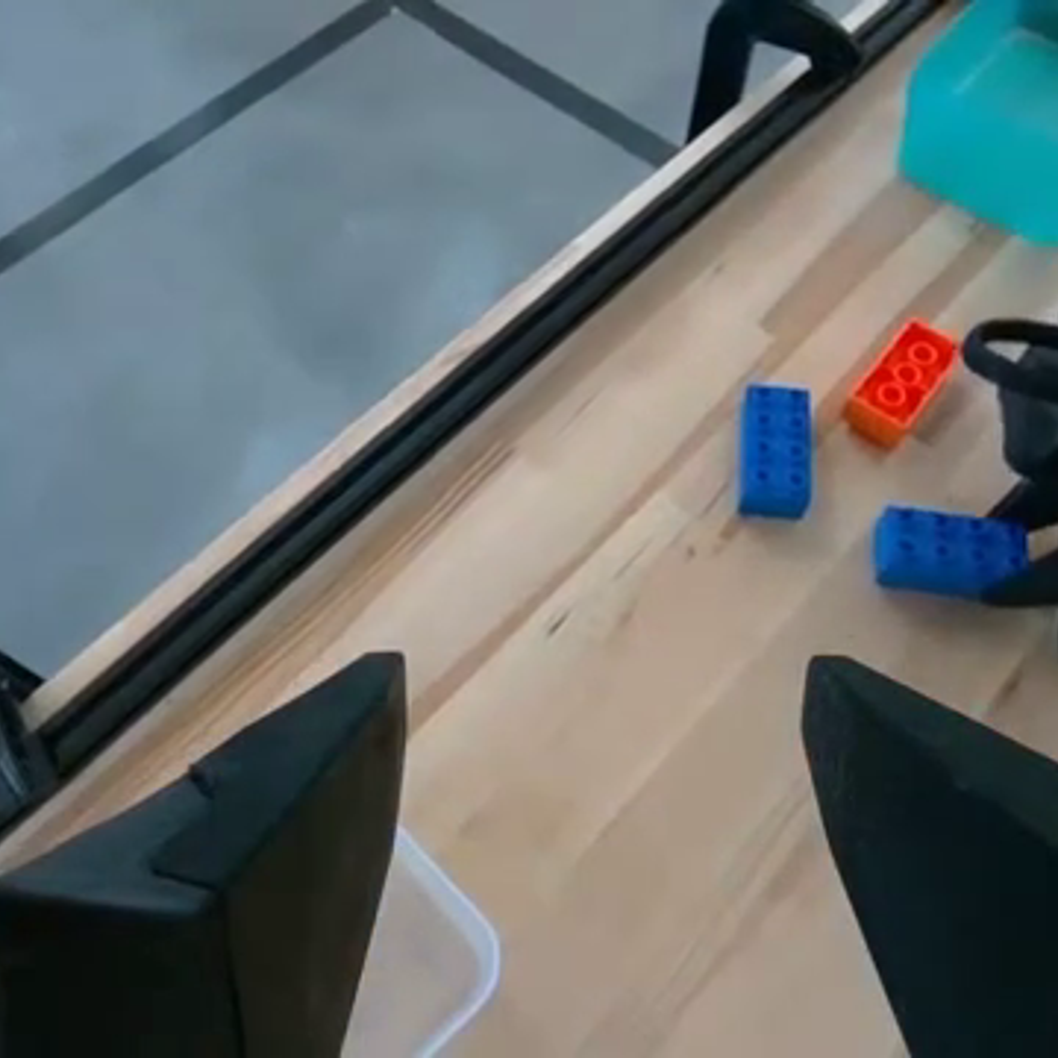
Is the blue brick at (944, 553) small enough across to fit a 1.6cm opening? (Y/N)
N

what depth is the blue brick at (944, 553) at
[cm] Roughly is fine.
43cm or so.

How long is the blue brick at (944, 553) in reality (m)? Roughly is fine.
About 0.06m.

